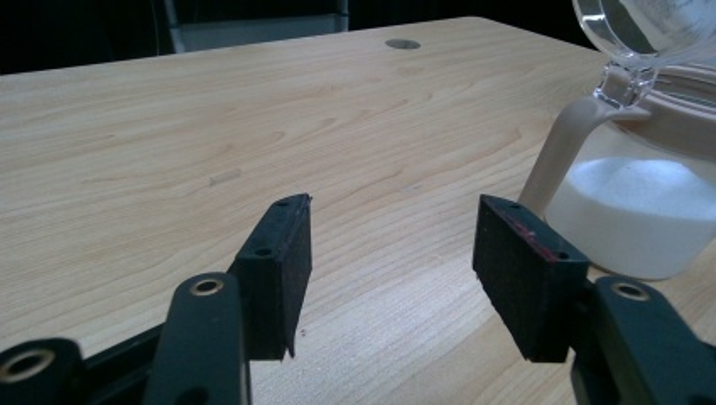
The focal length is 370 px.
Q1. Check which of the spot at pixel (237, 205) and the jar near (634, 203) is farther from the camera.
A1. the spot at pixel (237, 205)

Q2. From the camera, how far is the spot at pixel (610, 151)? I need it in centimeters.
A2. about 18.4 centimeters

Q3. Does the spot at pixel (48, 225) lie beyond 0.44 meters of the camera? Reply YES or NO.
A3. NO

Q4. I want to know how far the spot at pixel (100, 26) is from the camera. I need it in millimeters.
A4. about 1222 millimeters

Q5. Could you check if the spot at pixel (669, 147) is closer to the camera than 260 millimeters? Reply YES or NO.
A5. YES

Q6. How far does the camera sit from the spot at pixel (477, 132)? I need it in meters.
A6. about 0.320 meters

